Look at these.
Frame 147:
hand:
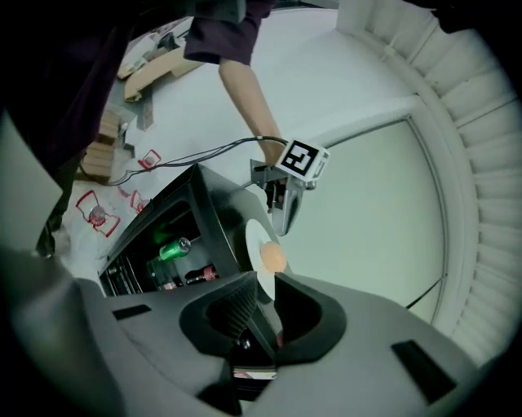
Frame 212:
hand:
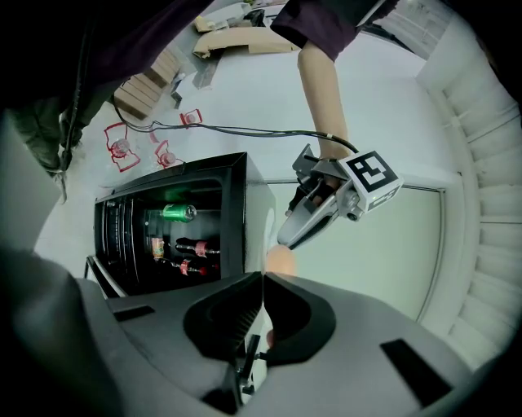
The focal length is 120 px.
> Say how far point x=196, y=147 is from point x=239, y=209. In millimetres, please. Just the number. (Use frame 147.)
708
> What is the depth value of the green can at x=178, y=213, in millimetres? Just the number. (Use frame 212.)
346
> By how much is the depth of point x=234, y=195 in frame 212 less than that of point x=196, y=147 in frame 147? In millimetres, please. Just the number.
524
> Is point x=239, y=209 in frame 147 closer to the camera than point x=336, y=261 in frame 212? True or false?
True.
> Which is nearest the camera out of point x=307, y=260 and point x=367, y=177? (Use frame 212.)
point x=367, y=177
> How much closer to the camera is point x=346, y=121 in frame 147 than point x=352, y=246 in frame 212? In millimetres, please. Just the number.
179
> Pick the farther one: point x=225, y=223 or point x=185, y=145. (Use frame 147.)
point x=185, y=145
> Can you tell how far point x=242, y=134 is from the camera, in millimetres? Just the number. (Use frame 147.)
630
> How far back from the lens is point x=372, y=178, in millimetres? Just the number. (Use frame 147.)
678
